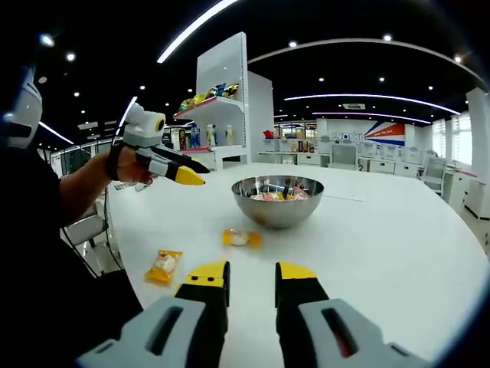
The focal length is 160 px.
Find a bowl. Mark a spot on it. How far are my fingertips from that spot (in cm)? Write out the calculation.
Where the fingertips would meet: at (265, 251), depth ≈ 12.8 cm
Bowl: at (283, 214), depth ≈ 27.1 cm
Ahead = object depth - fingertip depth = 27.1 - 12.8 = 14.3 cm
Right of the fingertips ≈ 4.3 cm
Down from the fingertips ≈ -0.5 cm
Straight-line distance = sqrt(ahead^2 + right^2 + down^2) = sqrt(14.3^2 + 4.3^2 + (-0.5)^2) = 14.9 cm
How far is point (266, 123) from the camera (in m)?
3.381
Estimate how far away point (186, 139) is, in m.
1.399
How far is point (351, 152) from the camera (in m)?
1.946
